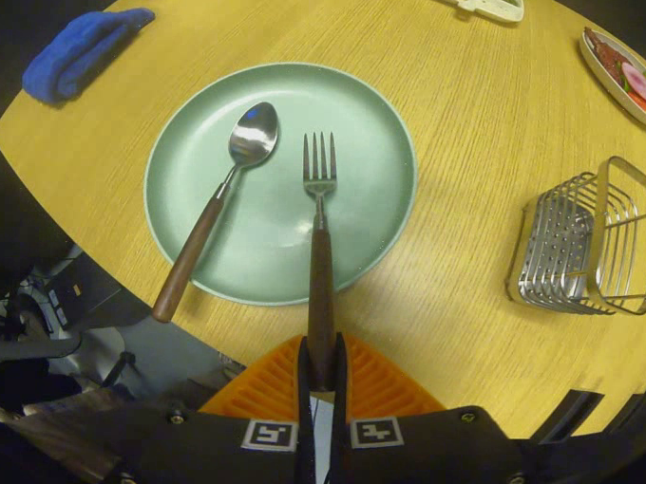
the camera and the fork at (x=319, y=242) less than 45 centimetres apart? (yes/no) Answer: yes
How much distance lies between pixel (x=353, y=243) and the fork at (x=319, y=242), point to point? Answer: That's roughly 3.5 centimetres.
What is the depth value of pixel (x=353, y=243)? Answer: Pixel (x=353, y=243) sits about 22.4 centimetres away.
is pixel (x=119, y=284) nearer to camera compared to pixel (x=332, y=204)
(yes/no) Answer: no
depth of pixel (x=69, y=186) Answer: 27.0 centimetres, roughly.
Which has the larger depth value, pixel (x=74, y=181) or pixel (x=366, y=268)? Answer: It would be pixel (x=74, y=181).
